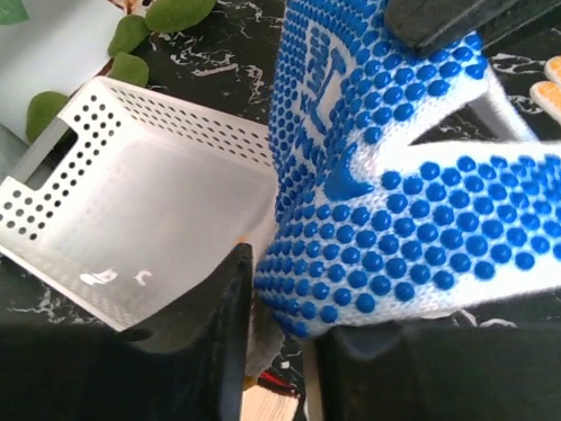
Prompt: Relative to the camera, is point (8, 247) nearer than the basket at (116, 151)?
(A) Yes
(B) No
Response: A

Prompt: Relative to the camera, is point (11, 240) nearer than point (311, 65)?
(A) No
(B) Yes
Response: A

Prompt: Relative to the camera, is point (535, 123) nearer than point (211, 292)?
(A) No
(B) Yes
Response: A

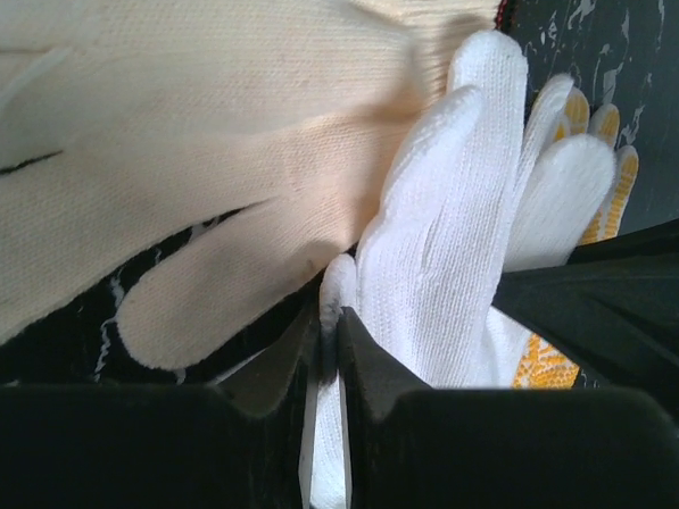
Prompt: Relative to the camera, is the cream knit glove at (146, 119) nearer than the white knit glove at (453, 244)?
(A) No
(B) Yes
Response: B

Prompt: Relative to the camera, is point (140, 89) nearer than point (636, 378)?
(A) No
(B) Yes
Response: B

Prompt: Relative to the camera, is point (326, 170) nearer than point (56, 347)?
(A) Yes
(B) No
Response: B

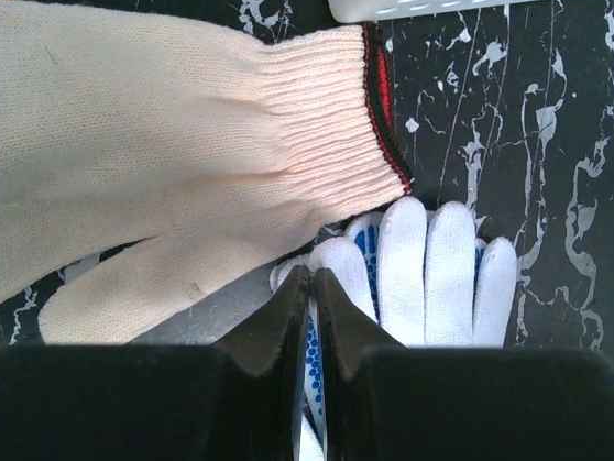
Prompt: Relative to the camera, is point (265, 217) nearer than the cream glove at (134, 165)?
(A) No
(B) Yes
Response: A

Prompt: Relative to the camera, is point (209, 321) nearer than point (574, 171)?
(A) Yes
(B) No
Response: A

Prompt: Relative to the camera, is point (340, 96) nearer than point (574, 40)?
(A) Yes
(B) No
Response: A

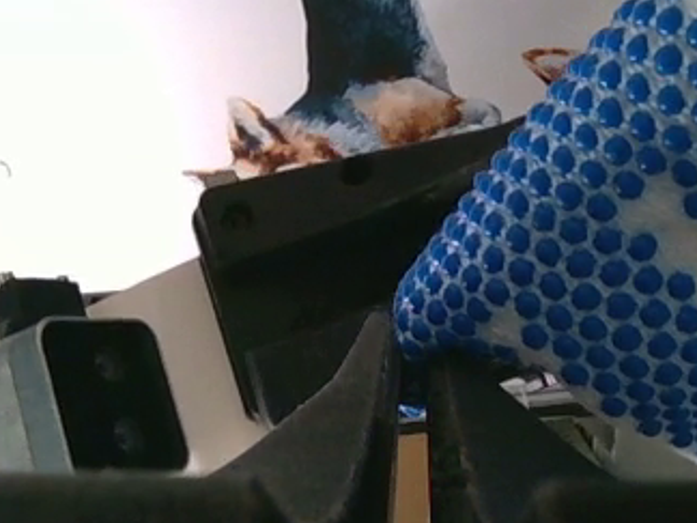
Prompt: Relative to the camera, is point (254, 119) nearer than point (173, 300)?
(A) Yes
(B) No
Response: B

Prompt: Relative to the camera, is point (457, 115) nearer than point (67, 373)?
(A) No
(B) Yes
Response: A

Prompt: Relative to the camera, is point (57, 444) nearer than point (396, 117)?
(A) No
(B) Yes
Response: B

